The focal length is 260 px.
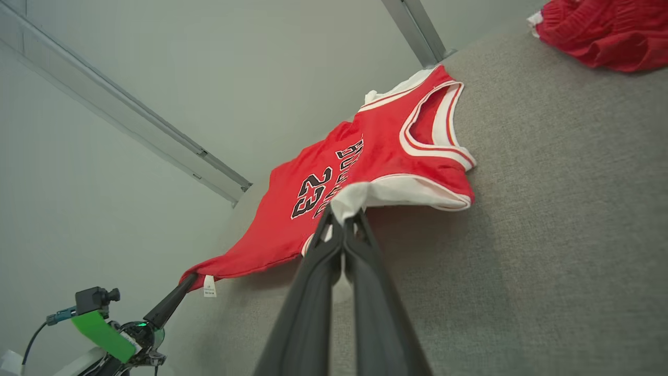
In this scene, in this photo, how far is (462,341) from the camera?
156mm

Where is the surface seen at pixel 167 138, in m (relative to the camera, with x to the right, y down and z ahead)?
(-0.609, -0.178, 0.925)

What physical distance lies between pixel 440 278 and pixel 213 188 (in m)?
1.04

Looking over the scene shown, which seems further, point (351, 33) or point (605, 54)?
point (351, 33)

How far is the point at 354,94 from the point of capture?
767 mm

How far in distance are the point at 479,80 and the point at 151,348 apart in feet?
1.68

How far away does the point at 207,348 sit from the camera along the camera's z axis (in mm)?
388

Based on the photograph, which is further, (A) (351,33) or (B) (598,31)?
(A) (351,33)

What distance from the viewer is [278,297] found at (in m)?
0.32

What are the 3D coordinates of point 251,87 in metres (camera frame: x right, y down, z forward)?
(-0.256, -0.309, 0.792)

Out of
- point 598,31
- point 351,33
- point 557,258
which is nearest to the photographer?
point 557,258

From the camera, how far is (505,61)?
0.27 meters

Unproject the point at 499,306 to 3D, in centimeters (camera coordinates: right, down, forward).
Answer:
(10.0, 7.2, 15.2)

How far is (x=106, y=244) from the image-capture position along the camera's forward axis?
29.61 inches

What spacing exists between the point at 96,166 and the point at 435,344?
1.07 metres

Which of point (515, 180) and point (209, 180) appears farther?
point (209, 180)

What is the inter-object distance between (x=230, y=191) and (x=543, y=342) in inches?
43.68

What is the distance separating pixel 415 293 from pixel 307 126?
74.8cm

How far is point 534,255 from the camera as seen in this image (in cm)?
15.4

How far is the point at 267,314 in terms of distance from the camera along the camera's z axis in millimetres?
318

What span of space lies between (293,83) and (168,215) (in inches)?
25.04

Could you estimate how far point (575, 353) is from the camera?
118mm

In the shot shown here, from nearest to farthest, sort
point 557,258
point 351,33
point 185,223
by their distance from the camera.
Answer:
point 557,258, point 351,33, point 185,223
